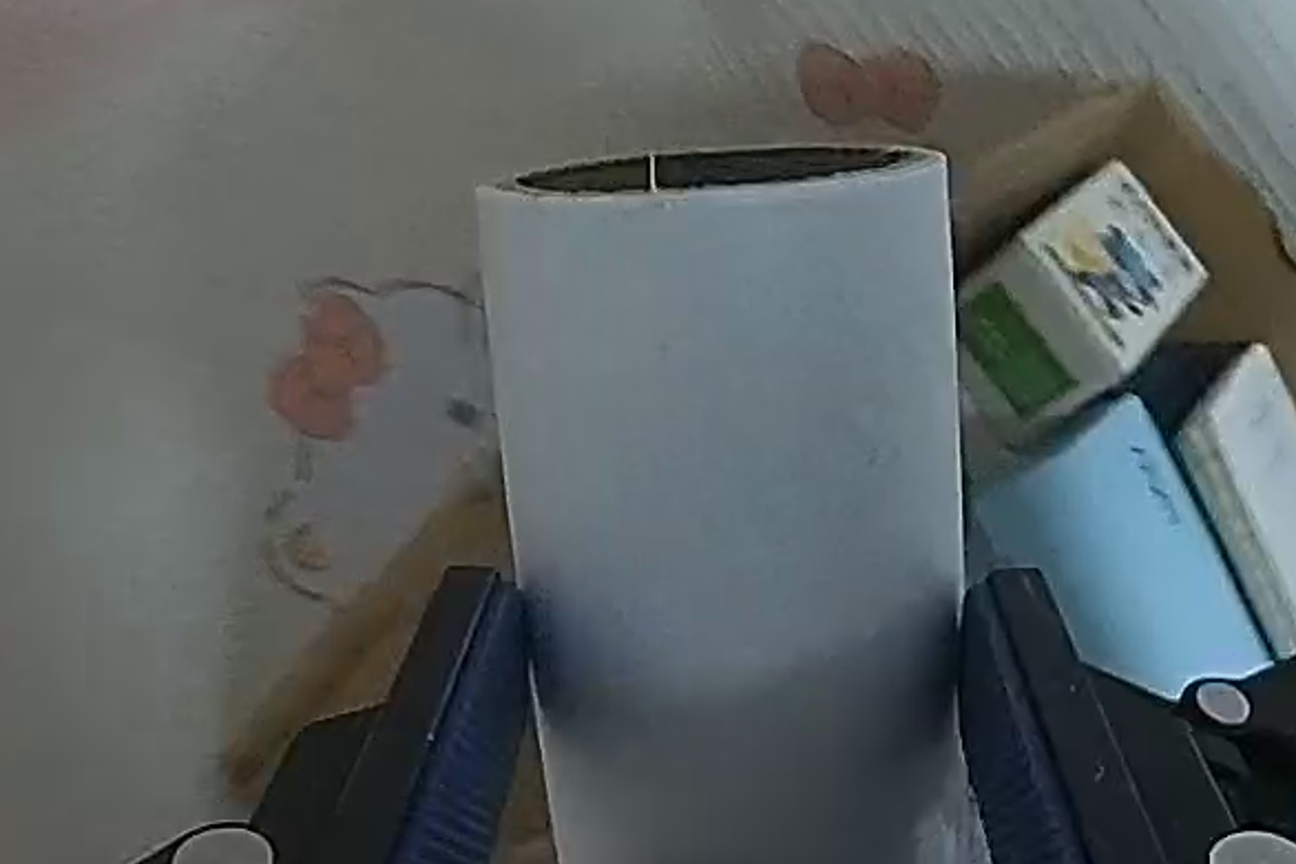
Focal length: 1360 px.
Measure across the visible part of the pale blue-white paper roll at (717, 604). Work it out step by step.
Physical size ≈ 3.6 cm
Edge pixels: (534, 611), (958, 596)
Size in the image = √((958 - 534)² + (611 - 596)²) = 424 px
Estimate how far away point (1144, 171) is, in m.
0.420
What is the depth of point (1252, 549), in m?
0.363
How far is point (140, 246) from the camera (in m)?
0.378
